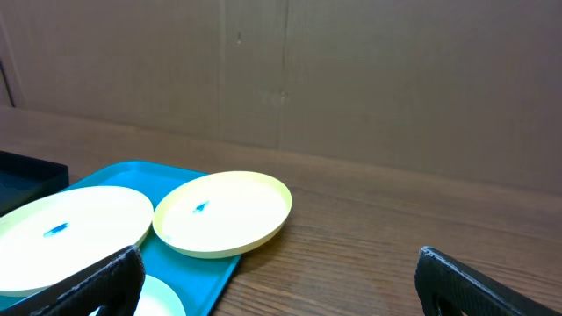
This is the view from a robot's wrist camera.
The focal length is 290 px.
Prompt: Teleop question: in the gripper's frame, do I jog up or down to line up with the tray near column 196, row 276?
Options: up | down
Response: down

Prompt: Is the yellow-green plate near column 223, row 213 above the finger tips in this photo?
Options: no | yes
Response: yes

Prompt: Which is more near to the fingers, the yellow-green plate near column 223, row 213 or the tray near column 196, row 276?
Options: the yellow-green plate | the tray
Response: the tray

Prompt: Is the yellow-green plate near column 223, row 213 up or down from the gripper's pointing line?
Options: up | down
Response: down

